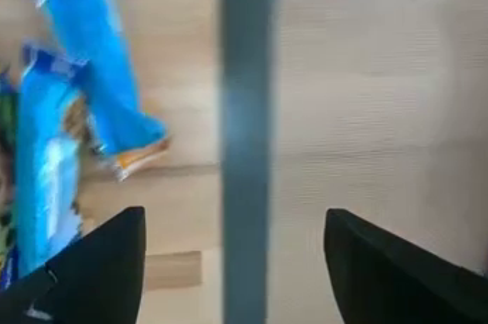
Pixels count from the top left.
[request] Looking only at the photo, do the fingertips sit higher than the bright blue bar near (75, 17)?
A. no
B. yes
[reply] A
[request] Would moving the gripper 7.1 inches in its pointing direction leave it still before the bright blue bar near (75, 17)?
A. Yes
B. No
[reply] B
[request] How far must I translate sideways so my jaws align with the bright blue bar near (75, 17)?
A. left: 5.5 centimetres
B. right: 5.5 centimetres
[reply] A
